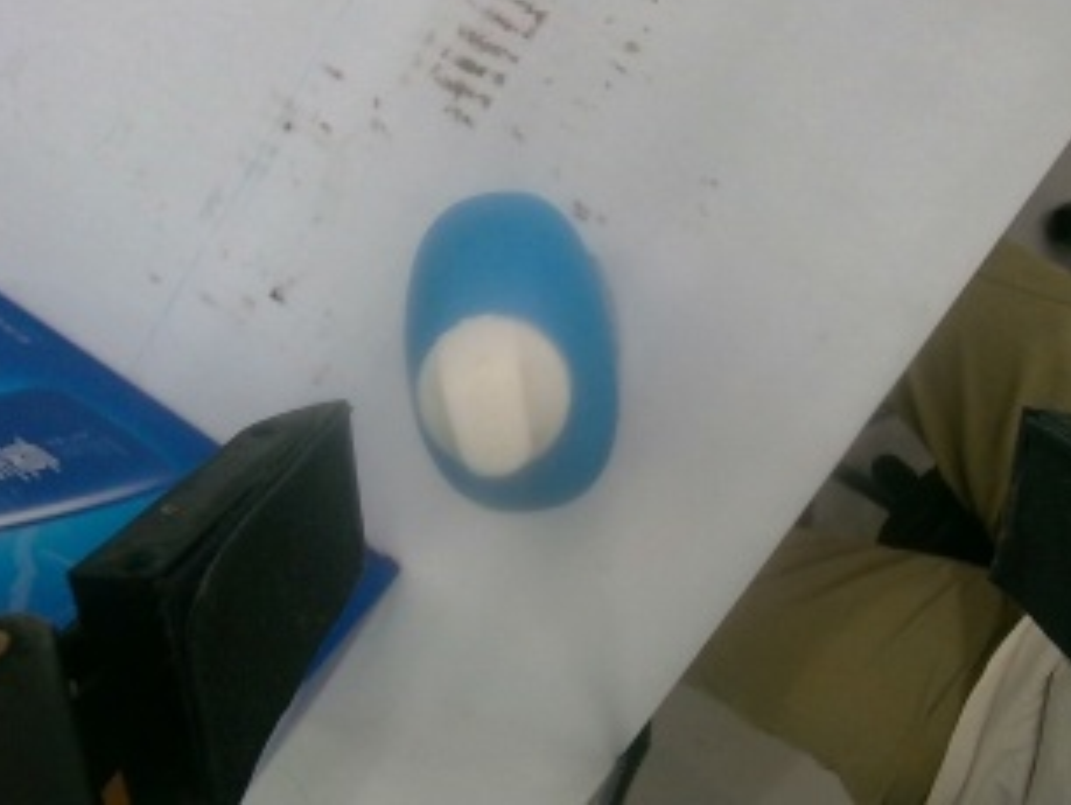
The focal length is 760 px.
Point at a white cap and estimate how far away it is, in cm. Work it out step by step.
Pixel: (491, 376)
Opposite edges: (441, 448), (547, 341)
Apparent size = √((547 - 441)² + (448 - 341)²) = 151 px
True size ≈ 3.2 cm
Depth = focal length · true size / apparent size = 760 · 3.2 / 151 = 16.1 cm
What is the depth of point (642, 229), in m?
0.343
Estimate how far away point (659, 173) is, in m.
0.341
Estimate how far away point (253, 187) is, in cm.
34.4
